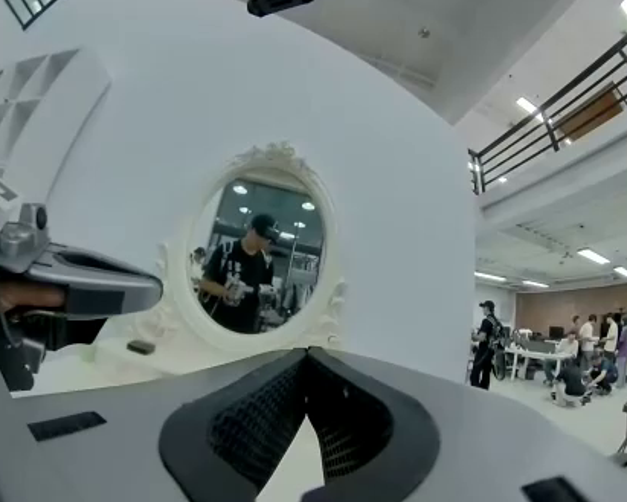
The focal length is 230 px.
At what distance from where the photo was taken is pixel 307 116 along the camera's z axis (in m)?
0.822

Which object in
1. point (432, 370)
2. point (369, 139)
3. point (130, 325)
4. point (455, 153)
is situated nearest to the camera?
point (130, 325)

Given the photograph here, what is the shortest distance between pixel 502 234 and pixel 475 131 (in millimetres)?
2622

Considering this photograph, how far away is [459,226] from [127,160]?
1.357m

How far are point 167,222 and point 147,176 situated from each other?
0.679 ft

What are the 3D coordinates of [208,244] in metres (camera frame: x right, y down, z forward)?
(-0.339, -0.017, 0.700)

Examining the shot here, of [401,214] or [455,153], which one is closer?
[401,214]

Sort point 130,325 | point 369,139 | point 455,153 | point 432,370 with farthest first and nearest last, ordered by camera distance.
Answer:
point 455,153 > point 369,139 > point 432,370 > point 130,325

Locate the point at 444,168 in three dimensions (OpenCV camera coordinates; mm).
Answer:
(598, -367, 933)

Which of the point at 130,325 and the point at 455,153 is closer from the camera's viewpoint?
the point at 130,325

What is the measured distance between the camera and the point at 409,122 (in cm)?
93.9

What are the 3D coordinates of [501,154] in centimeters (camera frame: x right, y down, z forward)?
(280.4, -138.2, 272.7)

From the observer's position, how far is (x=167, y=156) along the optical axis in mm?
700

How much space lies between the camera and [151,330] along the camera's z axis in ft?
1.929

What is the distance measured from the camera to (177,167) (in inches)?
27.54

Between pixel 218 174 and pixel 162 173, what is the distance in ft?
0.713

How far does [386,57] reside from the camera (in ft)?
11.304

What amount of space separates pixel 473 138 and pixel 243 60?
518.3 cm

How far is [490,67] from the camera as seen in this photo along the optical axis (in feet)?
8.783

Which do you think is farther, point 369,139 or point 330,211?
point 369,139

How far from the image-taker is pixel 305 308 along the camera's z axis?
2.271 ft

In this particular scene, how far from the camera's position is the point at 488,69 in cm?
270.9

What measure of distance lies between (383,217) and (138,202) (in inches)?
34.20
